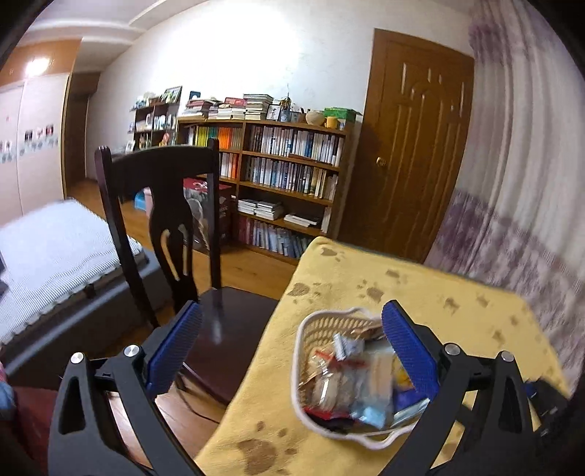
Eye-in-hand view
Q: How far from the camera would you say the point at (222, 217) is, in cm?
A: About 178.9 centimeters.
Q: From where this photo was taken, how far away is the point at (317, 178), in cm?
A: That's 159.9 centimeters.
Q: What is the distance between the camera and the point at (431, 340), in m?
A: The point at (431, 340) sits about 0.070 meters away.
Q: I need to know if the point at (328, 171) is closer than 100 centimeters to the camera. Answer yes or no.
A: no
